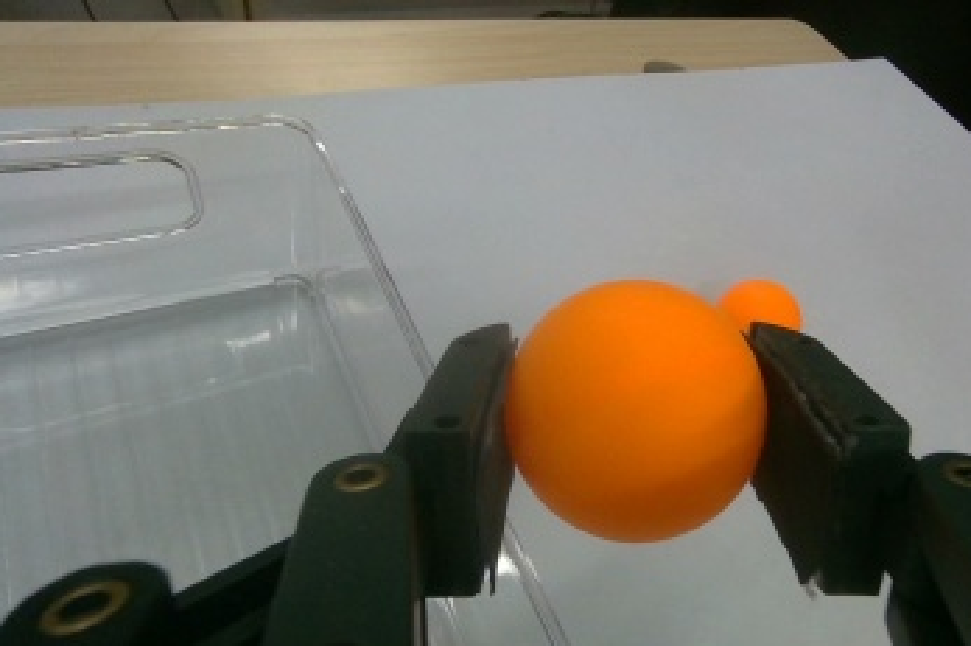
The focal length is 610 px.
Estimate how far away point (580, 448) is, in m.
0.071
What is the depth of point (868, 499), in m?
0.068
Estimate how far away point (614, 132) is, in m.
0.375
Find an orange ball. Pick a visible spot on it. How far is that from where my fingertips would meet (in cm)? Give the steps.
Where the fingertips would meet: at (623, 375), depth ≈ 11.4 cm
Orange ball: at (633, 401), depth ≈ 6.9 cm
Ahead = object depth - fingertip depth = 6.9 - 11.4 = -4.5 cm
Right of the fingertips ≈ -0.2 cm
Down from the fingertips ≈ 0.0 cm
Distance = √(ahead² + right² + down²) = √((-4.5)² + (-0.2)² + 0.0²) = 4.5 cm
